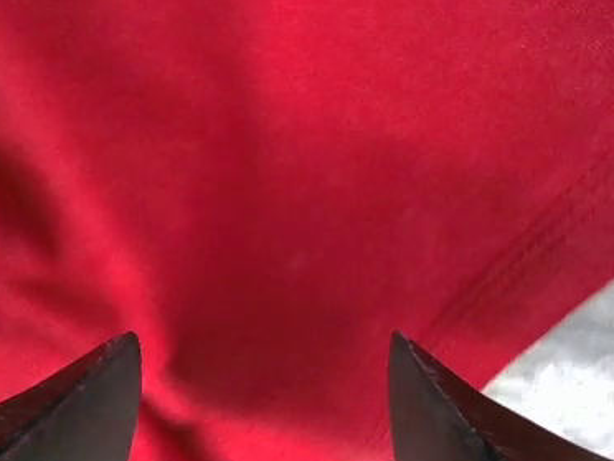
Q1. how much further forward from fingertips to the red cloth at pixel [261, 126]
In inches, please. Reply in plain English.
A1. 1.6 in or so.

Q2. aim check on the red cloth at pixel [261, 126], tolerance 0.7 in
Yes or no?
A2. No

